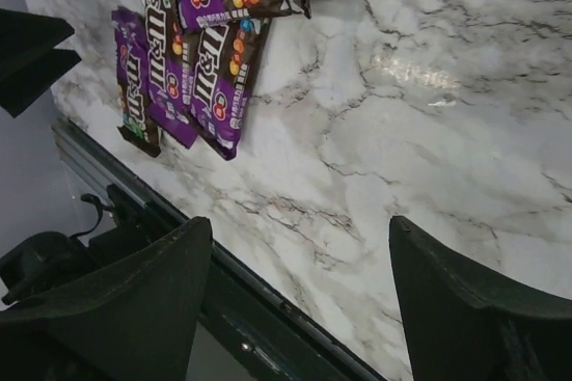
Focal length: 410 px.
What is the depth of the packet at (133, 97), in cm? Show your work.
Physical size ≈ 12.7 cm
Edges: (122, 8), (140, 148)
Apparent size = sqrt((140 - 122)^2 + (148 - 8)^2) = 141 px
Depth = focal length * physical size / apparent size = 410 * 12.7 / 141 = 36.9 cm
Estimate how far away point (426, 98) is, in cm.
19.1
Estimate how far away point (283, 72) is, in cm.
24.9
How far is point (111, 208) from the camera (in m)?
0.55
